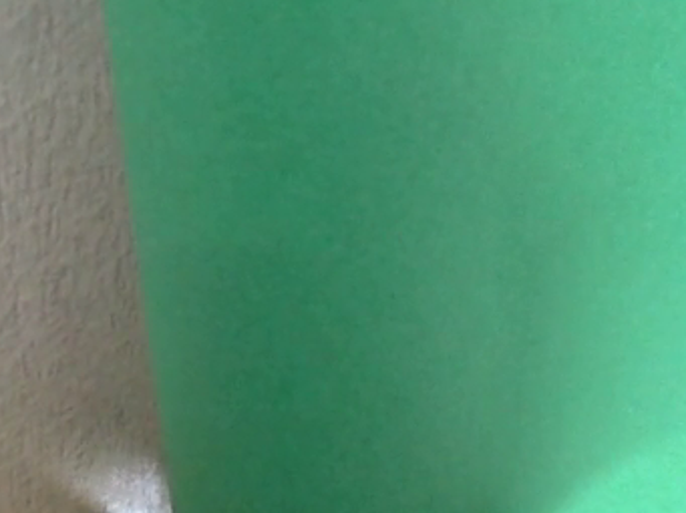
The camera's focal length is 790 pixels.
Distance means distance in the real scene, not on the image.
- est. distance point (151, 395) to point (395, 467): 2.6 centimetres
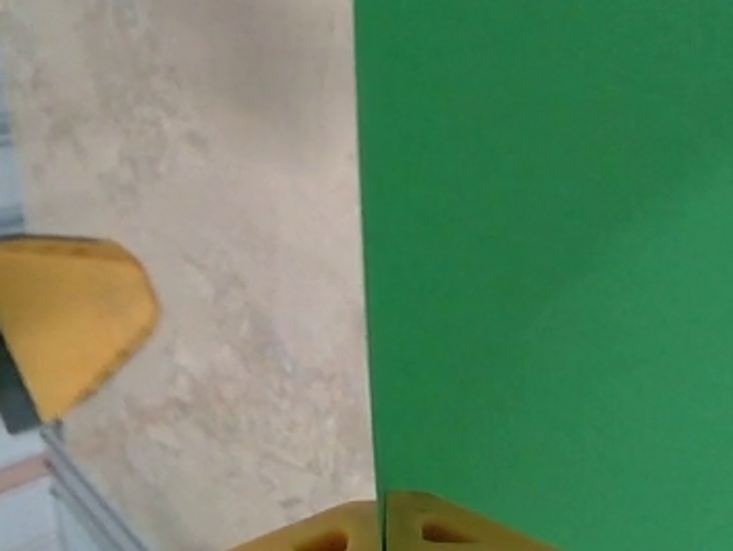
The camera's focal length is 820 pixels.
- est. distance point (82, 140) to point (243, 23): 20.2 centimetres
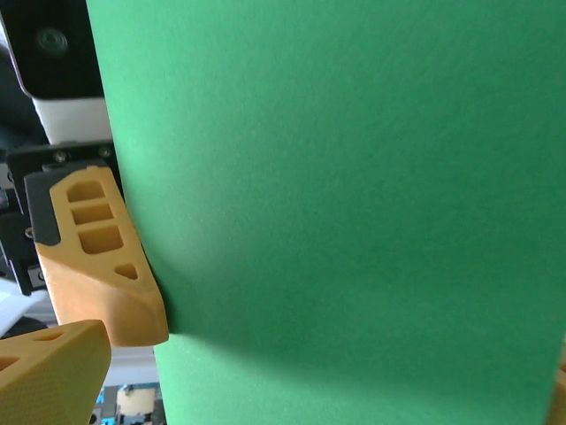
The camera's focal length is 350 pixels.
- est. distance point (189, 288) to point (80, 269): 3.3 centimetres
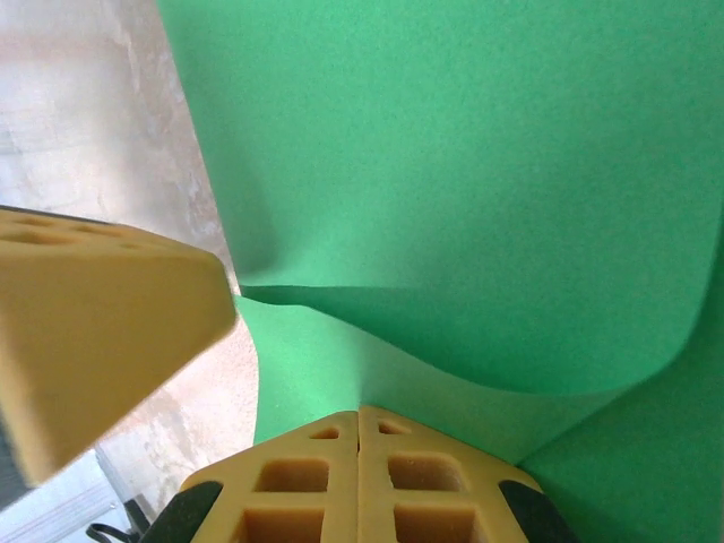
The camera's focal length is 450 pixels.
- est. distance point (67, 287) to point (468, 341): 5.9 centimetres
